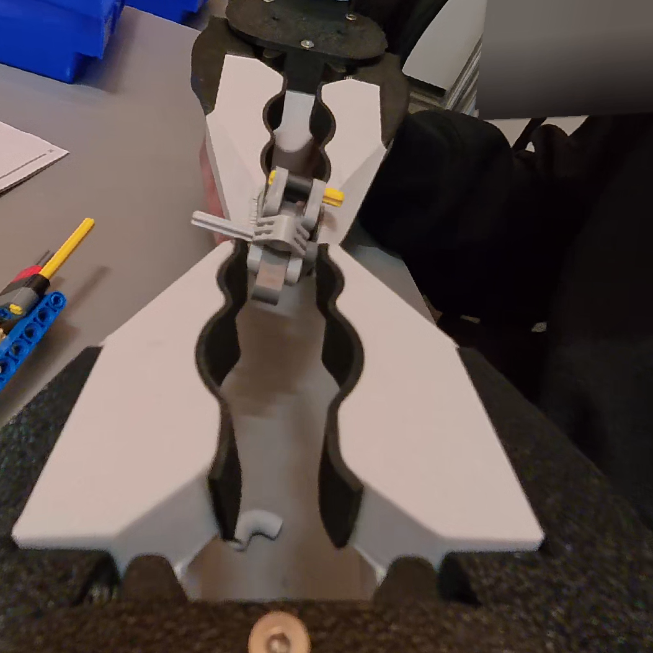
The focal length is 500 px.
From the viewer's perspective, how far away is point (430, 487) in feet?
0.239

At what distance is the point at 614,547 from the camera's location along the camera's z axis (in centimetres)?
6.8

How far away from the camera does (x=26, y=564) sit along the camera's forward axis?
0.059 m

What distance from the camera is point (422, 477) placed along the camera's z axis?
74mm

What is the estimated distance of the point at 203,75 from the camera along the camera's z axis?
0.611 ft

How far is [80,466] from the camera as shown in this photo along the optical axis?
71mm

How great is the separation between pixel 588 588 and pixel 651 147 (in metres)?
0.266

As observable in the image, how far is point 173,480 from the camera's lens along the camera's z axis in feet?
0.229

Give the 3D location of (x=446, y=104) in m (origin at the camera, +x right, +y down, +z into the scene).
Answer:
(0.932, -1.787, 4.007)

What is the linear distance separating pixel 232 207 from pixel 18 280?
0.093 metres

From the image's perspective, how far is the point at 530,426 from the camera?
0.275 feet

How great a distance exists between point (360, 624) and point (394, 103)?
0.650ft

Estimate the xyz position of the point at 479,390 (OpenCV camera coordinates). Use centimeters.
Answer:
(2.6, 1.1, 9.0)

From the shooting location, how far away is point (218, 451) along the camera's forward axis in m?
0.075

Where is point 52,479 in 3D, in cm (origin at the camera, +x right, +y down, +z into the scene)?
(-3.9, 2.1, 6.9)
